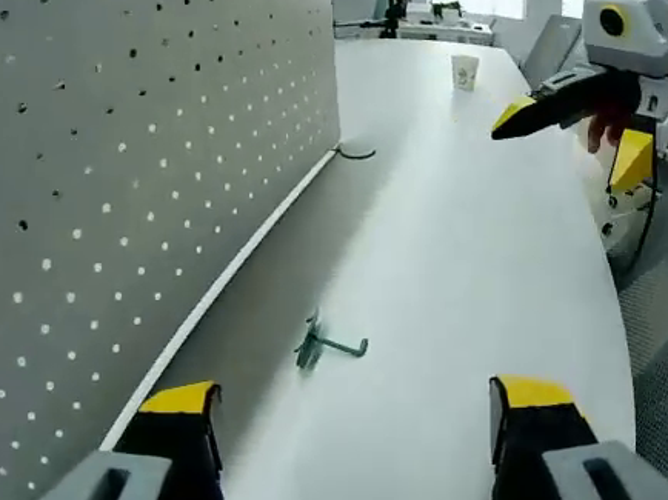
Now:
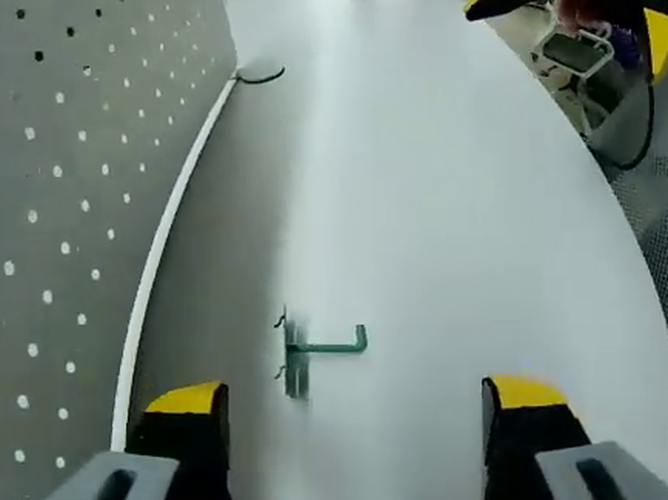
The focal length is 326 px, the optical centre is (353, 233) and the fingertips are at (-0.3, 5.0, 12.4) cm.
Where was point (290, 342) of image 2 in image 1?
[312, 333]
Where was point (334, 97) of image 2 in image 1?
[408, 181]
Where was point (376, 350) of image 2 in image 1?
[374, 356]
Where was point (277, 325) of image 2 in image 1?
[308, 320]
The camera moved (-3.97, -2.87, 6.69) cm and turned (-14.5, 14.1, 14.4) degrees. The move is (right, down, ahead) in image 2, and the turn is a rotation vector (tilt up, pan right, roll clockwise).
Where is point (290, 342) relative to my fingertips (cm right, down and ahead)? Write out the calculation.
Same point in image 1: (312, 333)
Lens distortion: small
Without the rotation = (312, 333) rotated by (14.5, -14.1, -14.4) degrees = (248, 268)
Disparity in y = 268 − 342 = -74 px
Pixels from centre = 268 − 233 = 35 px
Depth = (focal length × move down − pixels from centre × move ahead) ÷ disparity = (326 × (-2.87) − 35 × 6.69) ÷ (-74) = (-935.62 − 234.15) ÷ (-74) = -1169.77 ÷ (-74) = 15.8 cm
Right of the camera ≈ -3.2 cm
Down from the camera ≈ 5.6 cm
Offset = (right, down, depth) − fingertips = (-3.2, 5.6, 15.8) − (-0.3, 5.0, 12.4) = (-2.9, 0.6, 3.4) cm
Between the fingers? no
